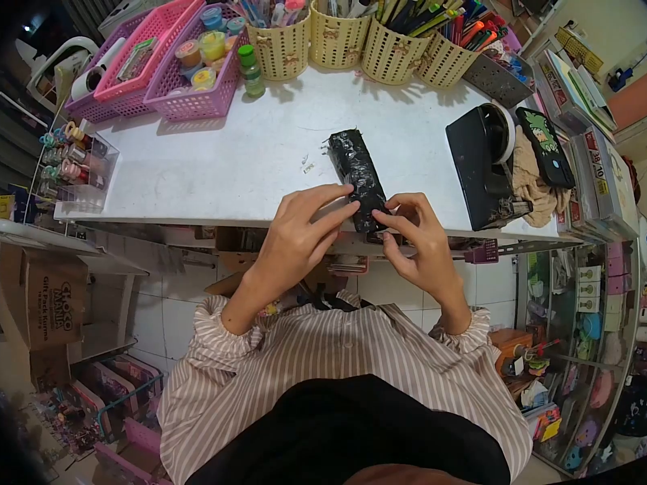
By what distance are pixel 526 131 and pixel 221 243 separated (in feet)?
2.220

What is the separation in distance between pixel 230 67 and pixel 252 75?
0.071 meters

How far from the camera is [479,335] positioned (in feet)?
0.981

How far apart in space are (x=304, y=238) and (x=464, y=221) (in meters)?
0.212

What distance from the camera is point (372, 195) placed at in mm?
266

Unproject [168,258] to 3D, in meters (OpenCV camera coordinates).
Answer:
(-0.549, 0.059, 0.755)

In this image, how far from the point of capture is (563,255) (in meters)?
0.953

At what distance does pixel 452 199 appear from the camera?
0.294 meters

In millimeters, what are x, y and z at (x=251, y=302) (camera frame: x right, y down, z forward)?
(-83, 68, 271)

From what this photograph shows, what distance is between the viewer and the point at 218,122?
11.55 inches

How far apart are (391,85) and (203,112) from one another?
274 millimetres

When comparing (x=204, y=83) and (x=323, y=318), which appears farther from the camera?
(x=323, y=318)

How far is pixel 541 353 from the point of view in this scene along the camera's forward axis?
82.9 cm

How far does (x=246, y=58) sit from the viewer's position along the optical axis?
0.747 ft

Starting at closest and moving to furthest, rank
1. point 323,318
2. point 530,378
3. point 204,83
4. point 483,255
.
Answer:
point 204,83 → point 323,318 → point 483,255 → point 530,378

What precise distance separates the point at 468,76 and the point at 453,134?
0.165 meters

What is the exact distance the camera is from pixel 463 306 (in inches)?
11.43

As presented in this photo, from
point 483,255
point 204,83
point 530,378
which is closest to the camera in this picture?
point 204,83

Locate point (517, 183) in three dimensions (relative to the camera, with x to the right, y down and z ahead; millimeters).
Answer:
(286, -86, 279)

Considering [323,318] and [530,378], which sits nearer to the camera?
[323,318]

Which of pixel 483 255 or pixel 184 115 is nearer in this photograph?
pixel 184 115

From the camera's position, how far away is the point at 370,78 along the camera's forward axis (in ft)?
1.025

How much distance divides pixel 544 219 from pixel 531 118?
184 millimetres
